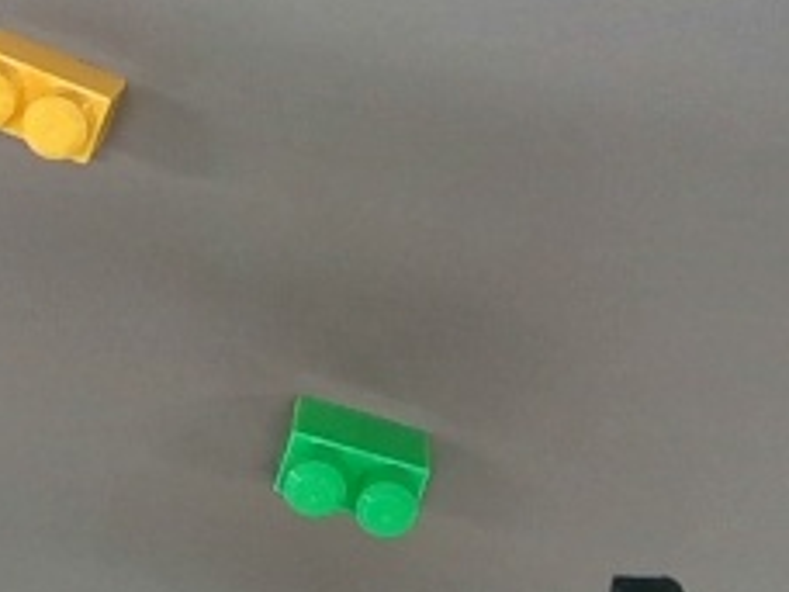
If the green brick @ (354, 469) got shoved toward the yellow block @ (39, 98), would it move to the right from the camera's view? No
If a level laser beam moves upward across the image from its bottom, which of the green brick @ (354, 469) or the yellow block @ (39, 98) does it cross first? The green brick
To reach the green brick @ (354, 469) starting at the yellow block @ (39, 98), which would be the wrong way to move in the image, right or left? Left
